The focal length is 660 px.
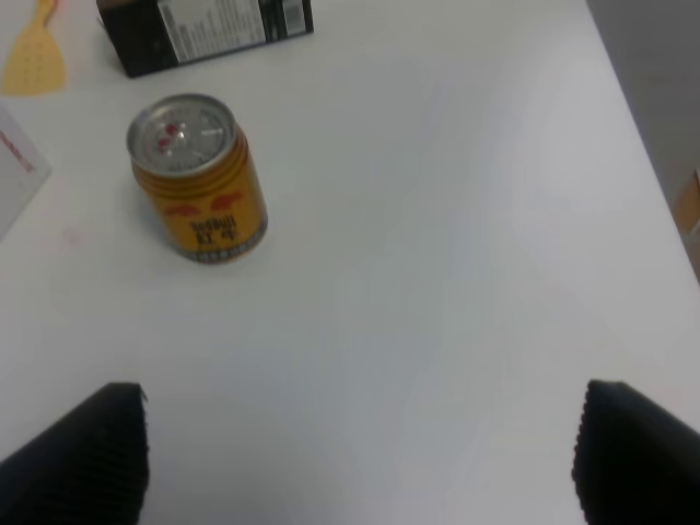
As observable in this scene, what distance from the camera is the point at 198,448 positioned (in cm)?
36.3

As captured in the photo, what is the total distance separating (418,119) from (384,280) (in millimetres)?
141

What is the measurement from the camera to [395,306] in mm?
406

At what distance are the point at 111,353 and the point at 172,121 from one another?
140 mm

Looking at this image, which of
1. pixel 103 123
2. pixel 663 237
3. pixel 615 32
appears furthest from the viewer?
pixel 615 32

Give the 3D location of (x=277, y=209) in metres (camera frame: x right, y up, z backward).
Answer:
(-0.051, 0.036, -0.450)

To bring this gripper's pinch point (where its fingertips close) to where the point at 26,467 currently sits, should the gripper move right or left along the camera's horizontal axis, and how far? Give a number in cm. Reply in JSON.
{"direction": "left", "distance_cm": 4.5}

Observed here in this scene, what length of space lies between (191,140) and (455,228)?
0.575ft

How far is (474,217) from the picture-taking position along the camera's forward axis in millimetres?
440

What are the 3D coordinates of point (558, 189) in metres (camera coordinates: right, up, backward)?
(0.138, 0.049, -0.449)

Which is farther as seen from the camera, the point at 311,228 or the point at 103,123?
the point at 103,123

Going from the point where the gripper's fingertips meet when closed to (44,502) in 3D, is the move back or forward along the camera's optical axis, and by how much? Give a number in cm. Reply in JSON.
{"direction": "back", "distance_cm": 3.8}

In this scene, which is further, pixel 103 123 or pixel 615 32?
pixel 615 32

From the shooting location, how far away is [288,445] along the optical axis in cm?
36.2

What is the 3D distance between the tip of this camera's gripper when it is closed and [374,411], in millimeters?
256

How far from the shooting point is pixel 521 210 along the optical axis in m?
0.441

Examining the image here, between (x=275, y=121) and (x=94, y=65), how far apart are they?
161 millimetres

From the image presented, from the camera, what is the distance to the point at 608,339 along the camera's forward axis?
388mm

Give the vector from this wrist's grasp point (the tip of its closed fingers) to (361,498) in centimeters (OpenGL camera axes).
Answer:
(0.2, -9.2, -22.7)

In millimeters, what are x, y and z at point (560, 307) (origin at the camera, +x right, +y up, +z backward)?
(124, -27, -400)

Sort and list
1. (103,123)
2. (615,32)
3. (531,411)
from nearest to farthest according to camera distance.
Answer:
1. (531,411)
2. (103,123)
3. (615,32)

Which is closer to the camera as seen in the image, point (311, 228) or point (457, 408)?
point (457, 408)

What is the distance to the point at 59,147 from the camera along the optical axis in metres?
0.486

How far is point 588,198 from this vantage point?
443 mm

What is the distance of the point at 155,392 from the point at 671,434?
12.94 inches

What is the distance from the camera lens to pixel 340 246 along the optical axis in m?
0.431
